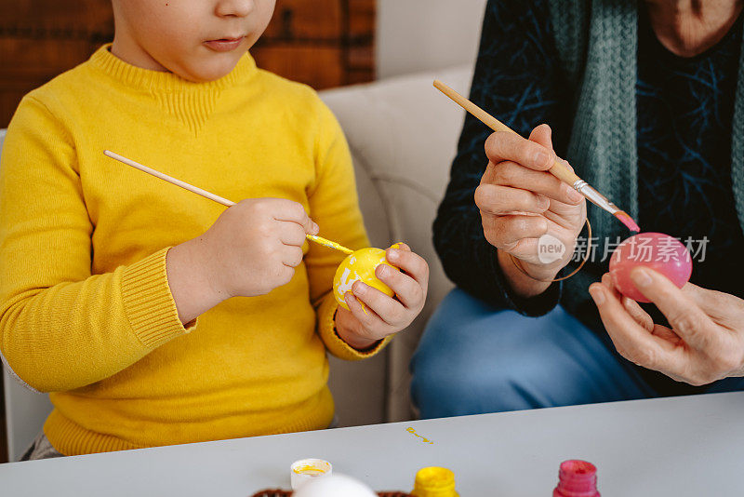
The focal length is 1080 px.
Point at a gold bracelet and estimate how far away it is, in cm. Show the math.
Pixel: (564, 277)
Endpoints: (524, 275), (591, 248)
Apparent size = √((591 - 524)² + (275 - 248)²) = 72 px
Real size ≈ 5.8 cm
Depth = focal length · real size / apparent size = 1080 · 5.8 / 72 = 87.0 cm
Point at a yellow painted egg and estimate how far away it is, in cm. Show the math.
Pixel: (360, 272)
Endpoints: (333, 291), (384, 256)
Apparent size = √((384 - 333)² + (291 - 256)²) = 62 px
Real size ≈ 4.6 cm
Depth = focal length · real size / apparent size = 1080 · 4.6 / 62 = 80.1 cm
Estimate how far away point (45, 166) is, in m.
0.820
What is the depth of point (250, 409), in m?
0.863
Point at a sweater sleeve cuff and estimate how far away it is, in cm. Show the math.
Pixel: (152, 302)
Endpoints: (141, 260), (162, 343)
Apparent size = √((162 - 141)² + (343 - 260)²) = 86 px
Real size ≈ 6.1 cm
Depth = focal length · real size / apparent size = 1080 · 6.1 / 86 = 76.6 cm
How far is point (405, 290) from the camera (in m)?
0.798
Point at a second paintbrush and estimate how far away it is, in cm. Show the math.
Pixel: (557, 166)
Endpoints: (434, 82), (639, 229)
Apparent size = √((639 - 434)² + (229 - 82)²) = 252 px
Real size ≈ 17.5 cm
Depth = focal length · real size / apparent size = 1080 · 17.5 / 252 = 75.0 cm
